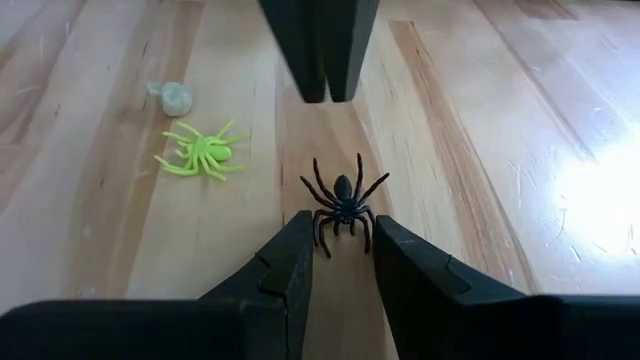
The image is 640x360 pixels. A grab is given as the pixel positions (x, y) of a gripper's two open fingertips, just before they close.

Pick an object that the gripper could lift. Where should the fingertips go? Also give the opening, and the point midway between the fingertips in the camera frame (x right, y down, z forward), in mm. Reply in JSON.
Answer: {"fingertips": [[128, 112], [209, 84]], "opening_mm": 36, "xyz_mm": [-64, -35, 142]}

